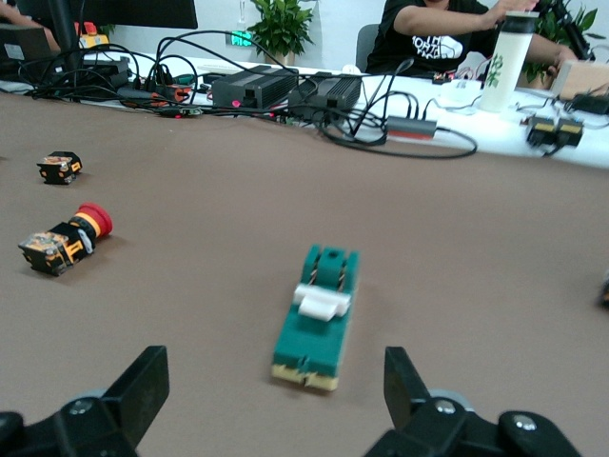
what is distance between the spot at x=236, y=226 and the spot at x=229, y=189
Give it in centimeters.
8.9 cm
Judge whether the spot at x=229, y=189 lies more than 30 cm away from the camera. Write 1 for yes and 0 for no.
1
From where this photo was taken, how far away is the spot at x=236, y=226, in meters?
0.418 m
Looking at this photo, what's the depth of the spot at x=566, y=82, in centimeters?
104.7 cm
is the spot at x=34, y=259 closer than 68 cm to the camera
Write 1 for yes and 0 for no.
1
